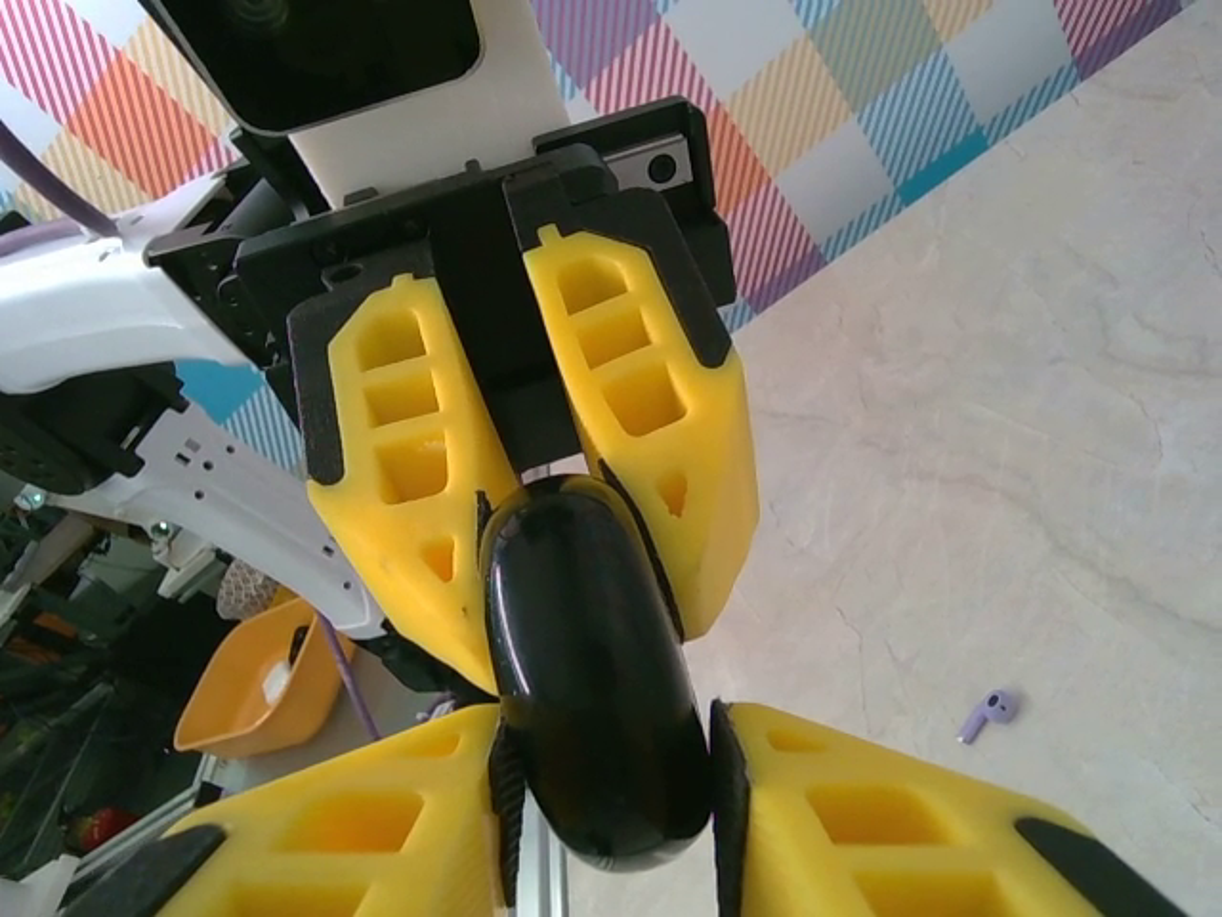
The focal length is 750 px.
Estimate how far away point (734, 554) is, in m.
0.107
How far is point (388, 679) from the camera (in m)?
0.758
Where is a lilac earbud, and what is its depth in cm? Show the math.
Position in the image: (999, 707)
Edges: (961, 728), (1016, 698)
Span in the image = √((1016 - 961)² + (728 - 698)²) = 63 px
True span ≈ 3.0 cm
Distance = focal length · true span / span in the image = 750 · 3.0 / 63 = 35.7 cm
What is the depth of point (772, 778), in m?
0.069
